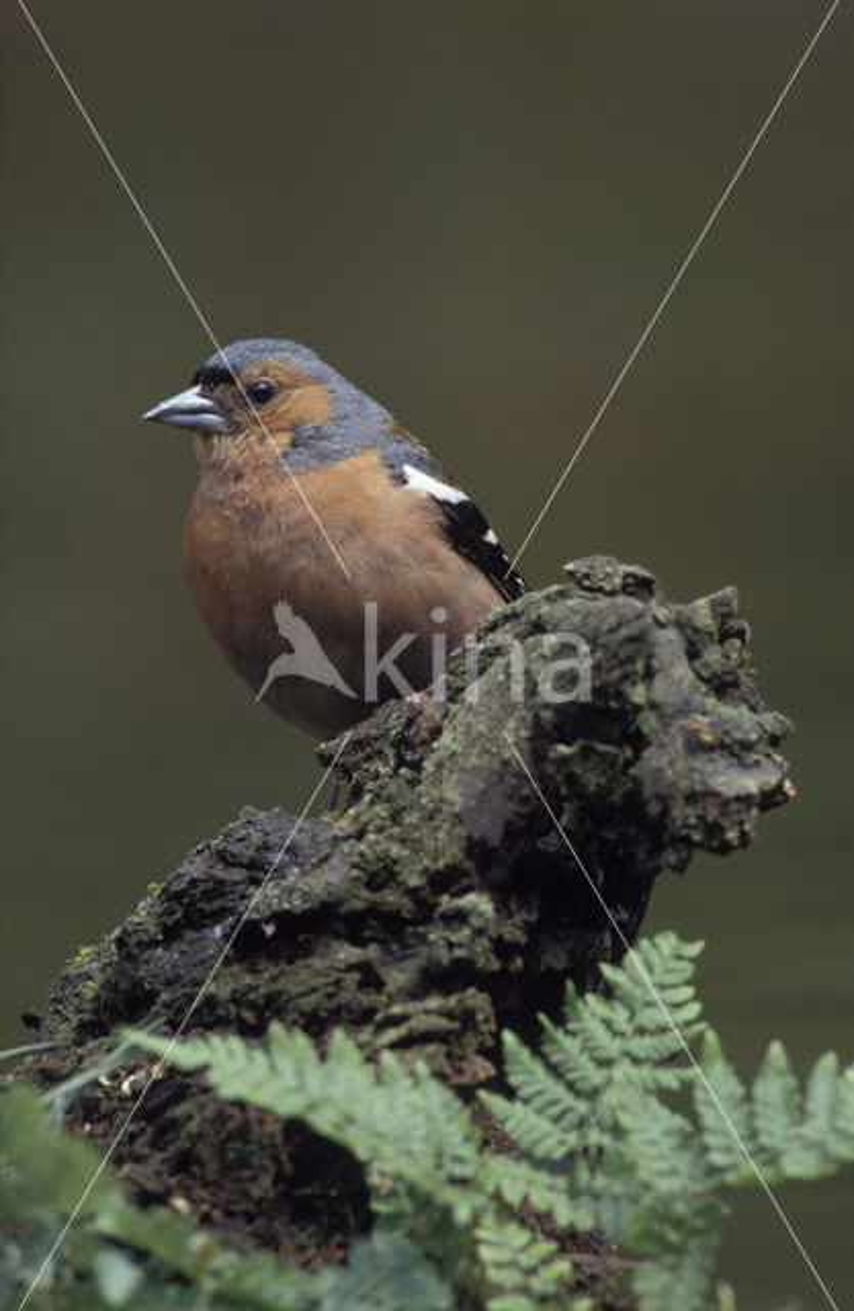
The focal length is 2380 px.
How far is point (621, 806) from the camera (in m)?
0.42
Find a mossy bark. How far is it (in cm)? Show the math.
Position in the image: (433, 877)
Edge pixels: (101, 1135), (746, 631)
Size in the image = sqrt((746 - 101)^2 + (1135 - 631)^2) = 819 px
Real size ≈ 14.5 cm
Depth = focal length * real size / size in the image = 2380 * 14.5 / 819 = 42.1 cm
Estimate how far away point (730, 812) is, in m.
0.41
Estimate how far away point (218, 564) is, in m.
0.62
